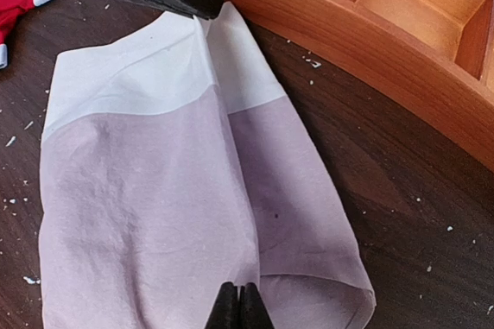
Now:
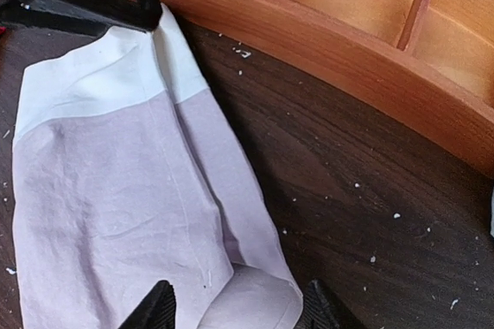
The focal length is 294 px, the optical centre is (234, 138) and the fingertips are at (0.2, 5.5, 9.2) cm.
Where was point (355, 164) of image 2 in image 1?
[417, 180]
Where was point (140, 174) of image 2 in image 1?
[192, 187]
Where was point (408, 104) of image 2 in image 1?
[469, 127]
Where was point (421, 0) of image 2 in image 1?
[488, 34]
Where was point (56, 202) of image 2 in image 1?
[97, 212]
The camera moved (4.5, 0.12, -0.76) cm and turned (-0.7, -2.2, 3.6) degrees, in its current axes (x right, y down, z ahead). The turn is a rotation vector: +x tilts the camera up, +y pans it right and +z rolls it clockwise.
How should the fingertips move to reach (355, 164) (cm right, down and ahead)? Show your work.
Same point in image 1: (417, 180)
Lens distortion: too large to triangulate
Depth by eye ≈ 14.4 cm
Right of the camera ≈ 6.3 cm
Down from the camera ≈ 1.4 cm
Offset = (right, down, depth) - fingertips = (6.3, 1.4, 14.4) - (0.2, 5.5, 9.2) = (6.1, -4.1, 5.2) cm
Between the fingers? no
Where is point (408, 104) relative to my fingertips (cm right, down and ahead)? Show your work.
Same point in image 1: (469, 127)
Lens distortion: too large to triangulate
Depth by eye ≈ 12.4 cm
Right of the camera ≈ 8.4 cm
Down from the camera ≈ -1.6 cm
Offset = (right, down, depth) - fingertips = (8.4, -1.6, 12.4) - (0.2, 5.5, 9.2) = (8.2, -7.1, 3.2) cm
Between the fingers? no
